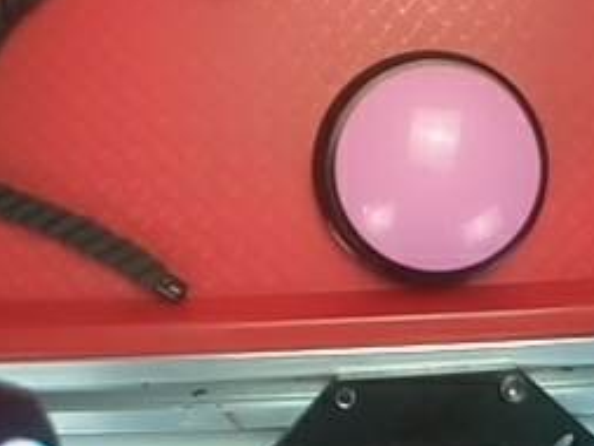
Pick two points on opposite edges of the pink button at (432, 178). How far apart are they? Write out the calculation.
Real span ≈ 7.9 cm
Edge pixels: (432, 55), (432, 280)
Apparent span = 280 - 55 = 225 px
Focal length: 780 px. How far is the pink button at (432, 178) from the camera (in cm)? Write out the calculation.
Depth = focal length * real span / apparent span = 780 * 7.9 / 225 = 27.4 cm
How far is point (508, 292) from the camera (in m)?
0.295
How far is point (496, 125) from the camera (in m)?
0.268
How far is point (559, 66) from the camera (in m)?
0.302
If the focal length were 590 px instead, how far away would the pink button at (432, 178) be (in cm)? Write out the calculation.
Depth = focal length * real span / apparent span = 590 * 7.9 / 225 = 20.7 cm
